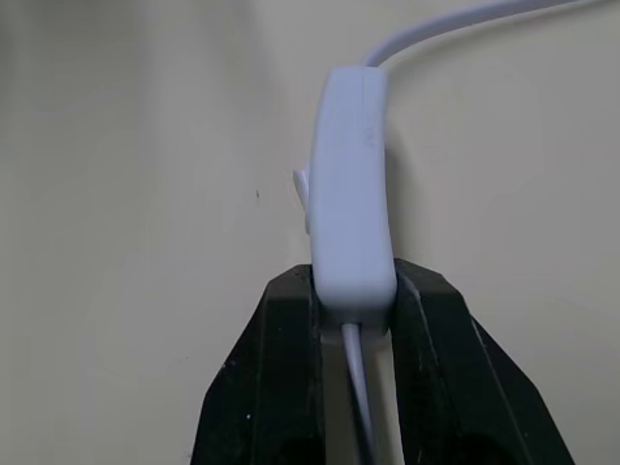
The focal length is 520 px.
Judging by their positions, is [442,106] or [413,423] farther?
[442,106]

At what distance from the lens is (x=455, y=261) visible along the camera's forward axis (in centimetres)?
12.0

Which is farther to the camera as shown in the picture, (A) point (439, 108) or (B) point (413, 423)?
(A) point (439, 108)

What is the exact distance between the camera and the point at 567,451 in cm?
6.1

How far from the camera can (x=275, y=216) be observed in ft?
0.421

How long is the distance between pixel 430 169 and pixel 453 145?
0.41 inches

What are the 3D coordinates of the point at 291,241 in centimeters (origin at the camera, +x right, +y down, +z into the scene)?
(-0.5, 0.2, 12.5)

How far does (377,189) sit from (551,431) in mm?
48

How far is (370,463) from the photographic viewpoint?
8.2 cm

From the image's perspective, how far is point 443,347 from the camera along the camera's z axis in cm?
6.9

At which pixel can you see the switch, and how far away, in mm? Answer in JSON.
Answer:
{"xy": [353, 186], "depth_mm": 93}

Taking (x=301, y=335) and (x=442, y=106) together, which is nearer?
(x=301, y=335)

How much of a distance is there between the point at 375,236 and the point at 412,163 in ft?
0.170

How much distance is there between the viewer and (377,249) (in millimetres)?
86

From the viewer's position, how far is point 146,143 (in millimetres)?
144

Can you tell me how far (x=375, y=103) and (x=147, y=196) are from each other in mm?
67

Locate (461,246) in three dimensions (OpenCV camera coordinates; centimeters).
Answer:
(3.6, 0.3, 12.1)

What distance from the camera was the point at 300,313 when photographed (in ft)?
0.246
